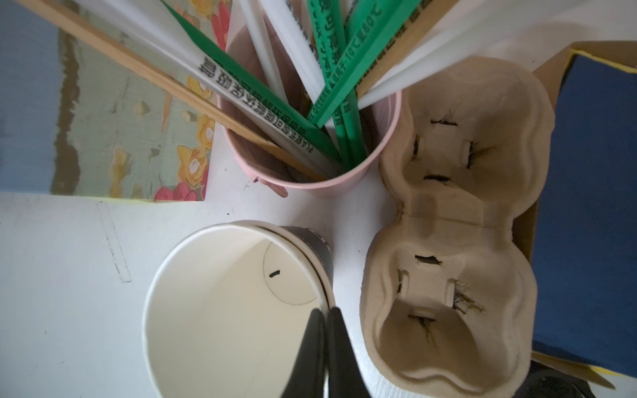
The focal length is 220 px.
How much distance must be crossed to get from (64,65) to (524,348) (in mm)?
297

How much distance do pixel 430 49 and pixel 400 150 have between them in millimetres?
80

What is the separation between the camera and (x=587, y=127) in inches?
6.19

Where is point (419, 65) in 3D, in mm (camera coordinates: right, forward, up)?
(34, 83, 44)

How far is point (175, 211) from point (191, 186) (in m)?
0.046

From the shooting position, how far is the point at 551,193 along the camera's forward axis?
159mm

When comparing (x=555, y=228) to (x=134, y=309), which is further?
(x=134, y=309)

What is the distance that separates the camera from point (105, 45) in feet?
0.236

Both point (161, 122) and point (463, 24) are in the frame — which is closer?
point (463, 24)

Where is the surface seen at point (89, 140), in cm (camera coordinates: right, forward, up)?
(-13.6, 12.8, 2.8)

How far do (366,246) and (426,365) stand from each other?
9.3 cm

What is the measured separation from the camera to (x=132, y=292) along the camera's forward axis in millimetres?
238

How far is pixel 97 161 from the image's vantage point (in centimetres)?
13.4

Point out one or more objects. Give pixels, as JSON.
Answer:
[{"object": "takeout coffee cup", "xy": [224, 310]}]

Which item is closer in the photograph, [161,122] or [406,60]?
[406,60]

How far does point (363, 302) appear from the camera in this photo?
154 millimetres

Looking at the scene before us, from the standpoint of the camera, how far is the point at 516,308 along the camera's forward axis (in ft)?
0.461

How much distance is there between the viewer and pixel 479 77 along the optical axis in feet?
0.500
